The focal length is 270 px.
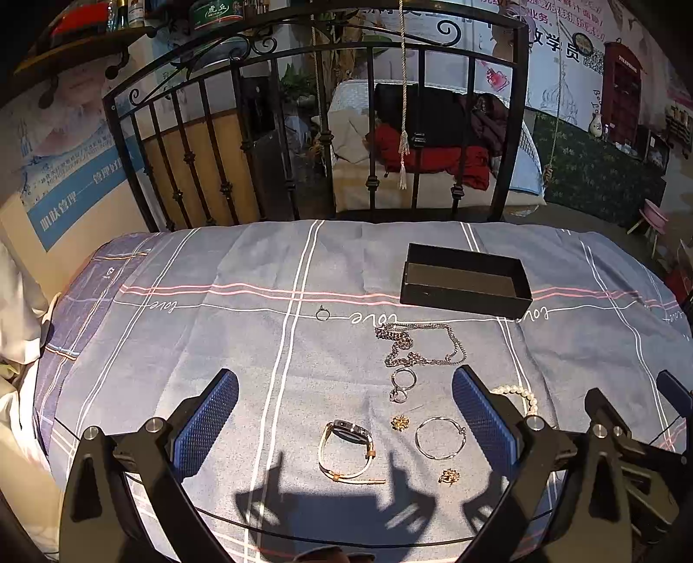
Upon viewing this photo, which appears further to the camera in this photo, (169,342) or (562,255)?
(562,255)

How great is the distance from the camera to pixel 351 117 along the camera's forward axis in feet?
3.82

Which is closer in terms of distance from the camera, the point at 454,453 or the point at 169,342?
the point at 454,453

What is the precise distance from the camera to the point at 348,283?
41.2 cm

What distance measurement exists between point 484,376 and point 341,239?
33.2 centimetres

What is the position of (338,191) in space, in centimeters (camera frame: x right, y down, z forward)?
(-3.0, -44.6, 111.2)

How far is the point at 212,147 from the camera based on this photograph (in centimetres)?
62.7

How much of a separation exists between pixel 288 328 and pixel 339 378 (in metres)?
0.10

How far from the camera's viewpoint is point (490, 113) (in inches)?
41.52

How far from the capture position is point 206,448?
7.3 centimetres

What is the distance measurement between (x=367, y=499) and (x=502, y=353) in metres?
0.25

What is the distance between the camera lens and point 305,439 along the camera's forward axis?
9.67 inches

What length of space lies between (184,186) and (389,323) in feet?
2.70

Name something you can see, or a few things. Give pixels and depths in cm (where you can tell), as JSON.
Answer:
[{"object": "small ring", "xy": [323, 313]}, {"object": "watch", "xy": [349, 448], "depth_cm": 24.0}, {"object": "open black box", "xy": [466, 282], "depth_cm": 40.1}, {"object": "pearl bracelet", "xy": [520, 396]}, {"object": "silver chain necklace", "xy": [418, 344]}, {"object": "thin bangle", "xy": [440, 438]}]

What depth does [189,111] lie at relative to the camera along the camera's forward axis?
86.5 centimetres

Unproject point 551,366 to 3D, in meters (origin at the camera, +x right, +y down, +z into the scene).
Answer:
(0.281, 0.100, 0.273)

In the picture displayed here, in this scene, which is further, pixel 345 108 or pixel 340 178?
pixel 345 108

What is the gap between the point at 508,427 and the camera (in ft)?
0.21
